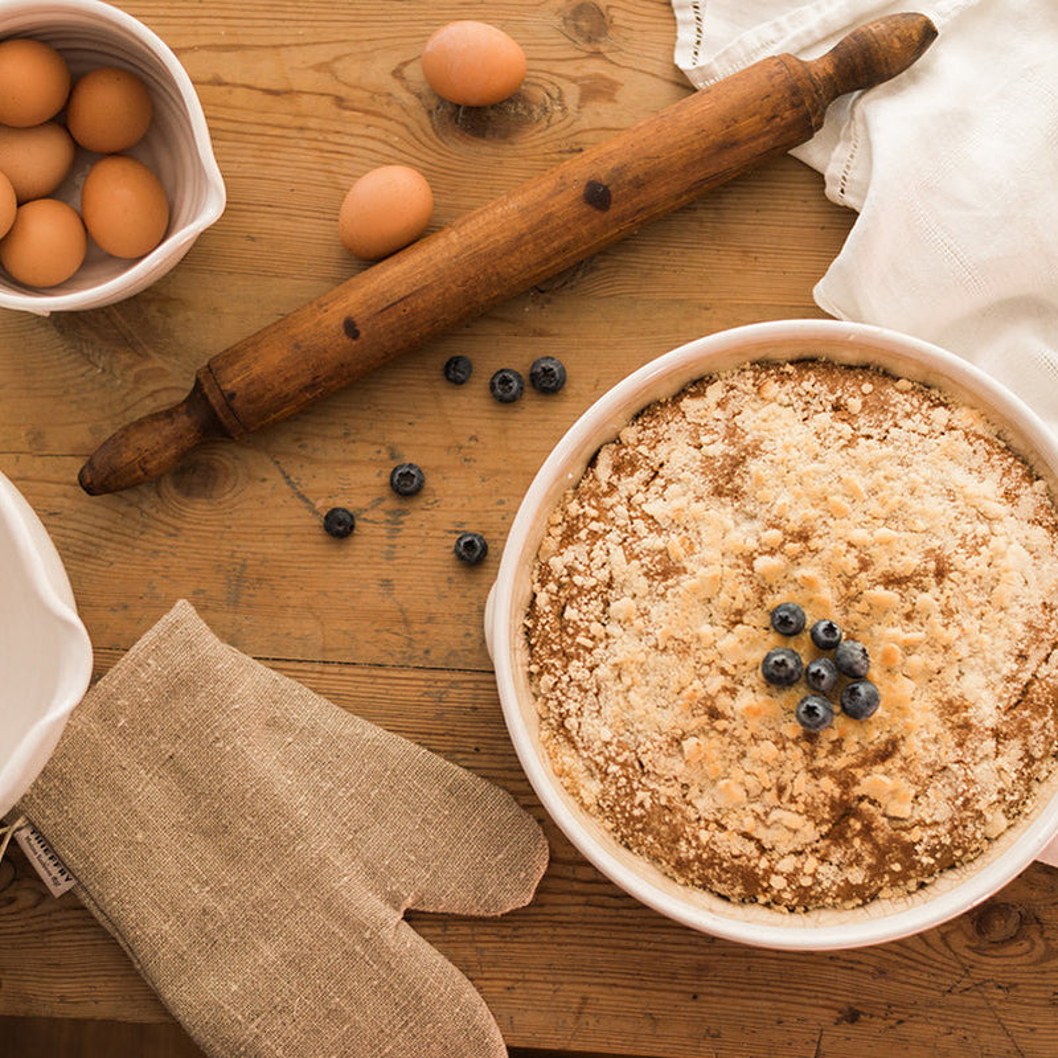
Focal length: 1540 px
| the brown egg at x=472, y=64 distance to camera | 803mm |
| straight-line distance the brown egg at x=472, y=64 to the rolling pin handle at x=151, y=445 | 260mm |
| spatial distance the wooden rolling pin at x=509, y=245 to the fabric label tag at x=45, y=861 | 402mm |
